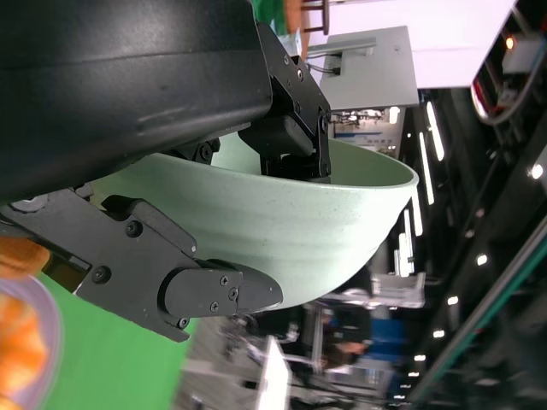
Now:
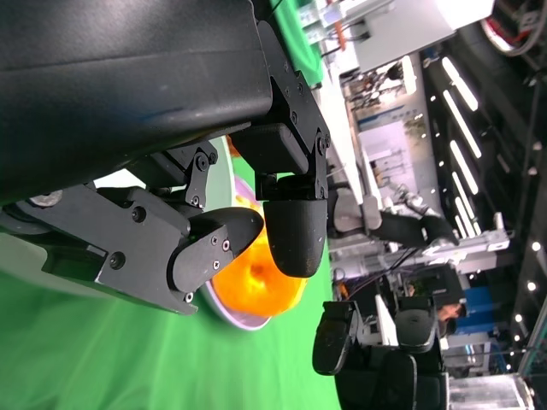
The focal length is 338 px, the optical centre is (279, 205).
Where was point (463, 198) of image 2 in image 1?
[407, 236]
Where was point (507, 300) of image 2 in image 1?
[415, 339]
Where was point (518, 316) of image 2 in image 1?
[418, 356]
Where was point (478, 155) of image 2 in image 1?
[430, 202]
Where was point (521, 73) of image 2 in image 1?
[488, 141]
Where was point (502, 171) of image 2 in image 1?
[446, 223]
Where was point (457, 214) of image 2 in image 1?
[397, 249]
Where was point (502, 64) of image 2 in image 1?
[475, 127]
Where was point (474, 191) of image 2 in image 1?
[418, 233]
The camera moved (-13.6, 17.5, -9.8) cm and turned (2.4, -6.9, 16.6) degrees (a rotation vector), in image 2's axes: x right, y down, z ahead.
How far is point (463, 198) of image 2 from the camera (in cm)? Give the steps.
Same point in image 1: (407, 236)
Lens distortion: small
Without the rotation = (407, 236) rotated by (-2.4, 6.9, -16.6) degrees = (462, 206)
Disparity in y = 206 - 198 = 8 px, too small to triangulate
Depth ≈ 554.4 cm
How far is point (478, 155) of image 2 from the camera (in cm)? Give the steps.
Same point in image 1: (430, 202)
Lens distortion: small
Without the rotation = (430, 202) rotated by (-2.4, 6.9, -16.6) degrees = (475, 164)
Disparity in y = 164 - 155 = 9 px, too small to triangulate
Depth ≈ 538.4 cm
